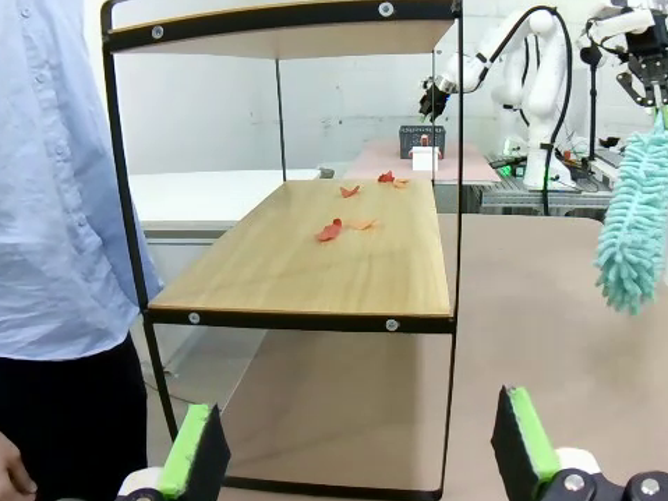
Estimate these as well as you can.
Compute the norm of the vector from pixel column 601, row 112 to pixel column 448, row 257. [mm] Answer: 3169 millimeters
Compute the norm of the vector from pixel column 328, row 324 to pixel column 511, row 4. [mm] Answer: 3541 millimeters
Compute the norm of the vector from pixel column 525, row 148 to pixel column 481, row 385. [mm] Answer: 2204 millimeters
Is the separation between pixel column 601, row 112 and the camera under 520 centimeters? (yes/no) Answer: yes
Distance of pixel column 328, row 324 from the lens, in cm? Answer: 30.8 centimeters
